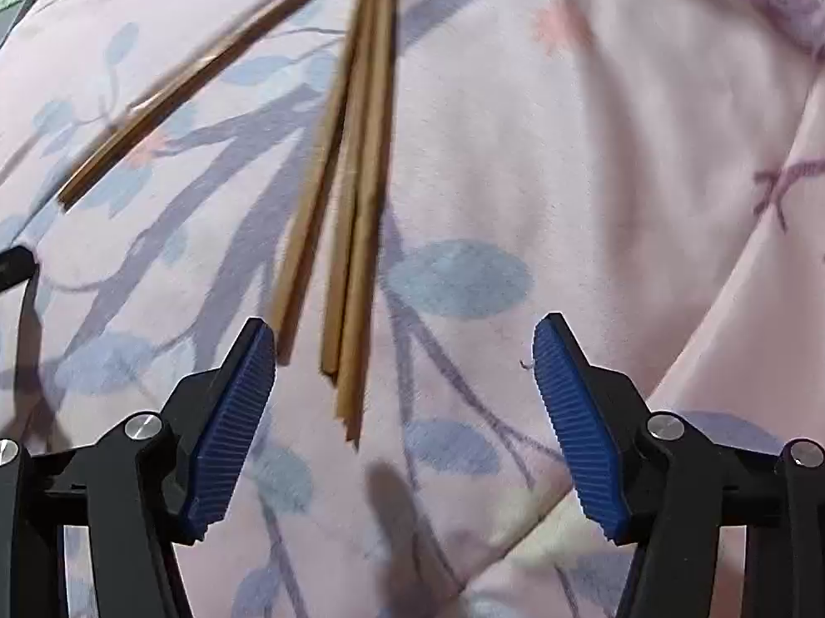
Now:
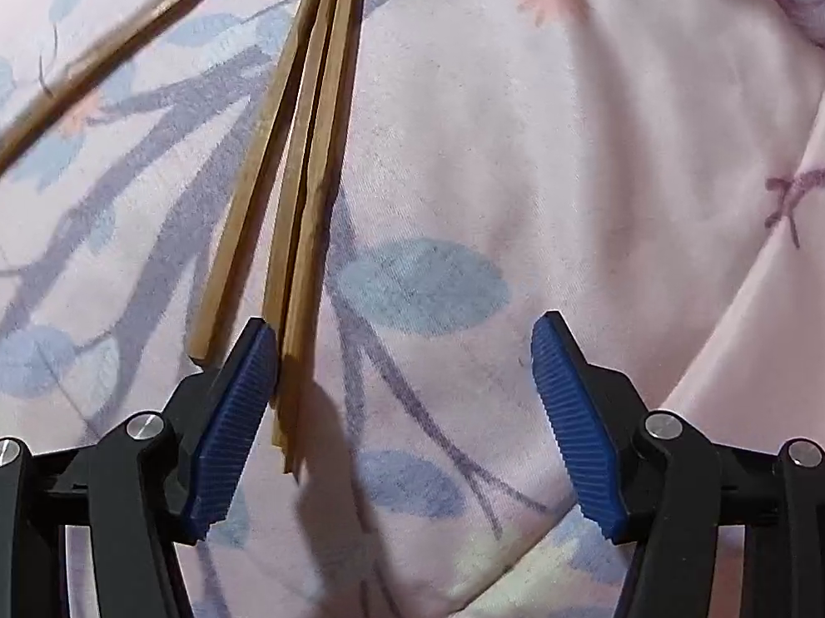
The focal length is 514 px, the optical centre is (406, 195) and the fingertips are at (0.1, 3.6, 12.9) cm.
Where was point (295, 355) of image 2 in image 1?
[354, 342]
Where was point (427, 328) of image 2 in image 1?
[464, 313]
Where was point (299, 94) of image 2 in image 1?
[346, 124]
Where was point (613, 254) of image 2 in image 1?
[620, 248]
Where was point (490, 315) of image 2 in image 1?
[517, 302]
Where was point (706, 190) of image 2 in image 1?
[700, 188]
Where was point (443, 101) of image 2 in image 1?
[472, 125]
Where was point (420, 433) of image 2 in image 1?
[462, 403]
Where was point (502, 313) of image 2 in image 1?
[526, 299]
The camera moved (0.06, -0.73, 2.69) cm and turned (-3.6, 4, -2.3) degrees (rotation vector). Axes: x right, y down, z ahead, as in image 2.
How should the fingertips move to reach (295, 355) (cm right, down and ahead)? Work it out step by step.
Match in image 1: (354, 342)
Lens distortion: small
Without the rotation = (354, 342) rotated by (3.6, -4, 2.3) degrees = (313, 306)
Disparity in y = 306 - 355 = -49 px
Pixels from centre = 306 - 195 = 111 px
Depth = (focal length * move down - pixels from centre * move ahead) / disparity = (514 * (-0.73) - 111 * 2.69) / (-49) = (-375.22 - 298.59) / (-49) = -673.81 / (-49) = 13.8 cm
Right of the camera ≈ -3.1 cm
Down from the camera ≈ 4.5 cm
From the fingertips = (right, down, depth) - fingertips = (-3.1, 4.5, 13.8) - (0.1, 3.6, 12.9) = (-3.2, 0.9, 0.9) cm
Would closing now pinch that exact spot? maybe
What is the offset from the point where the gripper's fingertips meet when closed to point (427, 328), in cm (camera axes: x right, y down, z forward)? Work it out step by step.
Match in image 1: (464, 313)
Lens distortion: small
Without the rotation = (464, 313) rotated by (3.6, -4, 2.3) degrees = (423, 280)
Disparity in y = 280 - 328 = -48 px
Pixels from centre = 280 - 195 = 85 px
Depth = (focal length * move down - pixels from centre * move ahead) / disparity = (514 * (-0.73) - 85 * 2.69) / (-48) = (-375.22 - 228.65) / (-48) = -603.87 / (-48) = 12.6 cm
Right of the camera = (x - centre x) * depth / focal length = (427 - 406) * 12.6 / 514 = 0.5 cm
Down from the camera = (y - centre y) * depth / focal length = (328 - 195) * 12.6 / 514 = 3.3 cm
From the fingertips = (right, down, depth) - fingertips = (0.5, 3.3, 12.6) - (0.1, 3.6, 12.9) = (0.4, -0.3, -0.3) cm
Would closing now pinch that exact spot? yes
